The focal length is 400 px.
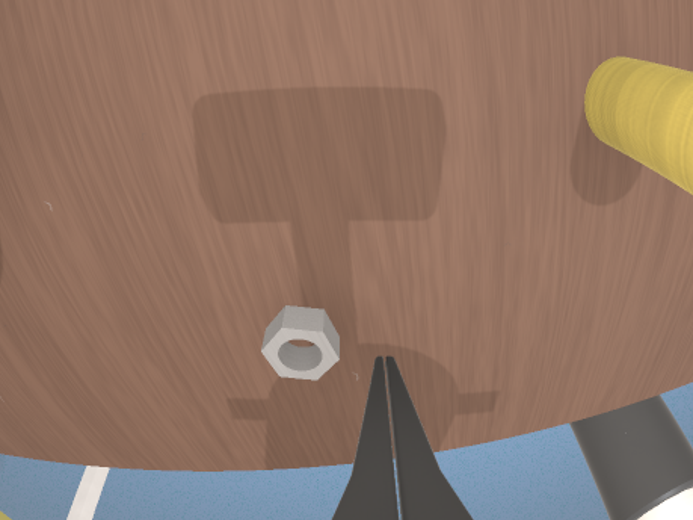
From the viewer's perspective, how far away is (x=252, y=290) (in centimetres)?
11.1

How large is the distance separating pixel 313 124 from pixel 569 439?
2.220 m

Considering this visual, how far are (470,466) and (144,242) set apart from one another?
2.092m

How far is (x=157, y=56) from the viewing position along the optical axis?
0.078 m

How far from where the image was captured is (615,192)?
96 millimetres

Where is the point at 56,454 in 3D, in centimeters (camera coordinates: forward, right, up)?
(16.7, -16.4, -10.6)

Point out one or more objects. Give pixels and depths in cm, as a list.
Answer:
- nut (298, 355): 11.9 cm

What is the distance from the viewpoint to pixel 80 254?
0.341 feet

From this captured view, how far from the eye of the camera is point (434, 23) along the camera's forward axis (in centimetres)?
7.6

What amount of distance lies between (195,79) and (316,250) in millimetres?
52

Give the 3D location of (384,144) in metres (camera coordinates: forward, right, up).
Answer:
(0.091, 0.009, 0.027)

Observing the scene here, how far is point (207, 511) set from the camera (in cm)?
206.5

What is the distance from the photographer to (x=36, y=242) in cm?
10.1

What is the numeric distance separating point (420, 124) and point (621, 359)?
12.3 cm

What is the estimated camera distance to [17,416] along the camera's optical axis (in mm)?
151
